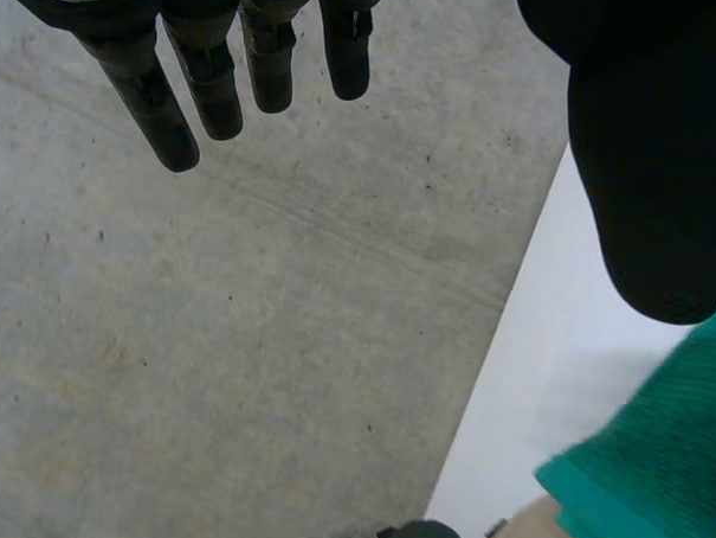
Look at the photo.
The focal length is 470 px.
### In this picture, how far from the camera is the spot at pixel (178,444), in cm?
53.0 centimetres.

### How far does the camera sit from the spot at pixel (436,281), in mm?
592 millimetres.

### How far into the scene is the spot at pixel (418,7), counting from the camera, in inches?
25.5 inches.

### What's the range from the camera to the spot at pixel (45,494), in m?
0.508 metres.

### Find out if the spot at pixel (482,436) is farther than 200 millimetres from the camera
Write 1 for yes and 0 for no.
1

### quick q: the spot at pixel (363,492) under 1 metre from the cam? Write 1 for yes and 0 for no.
1

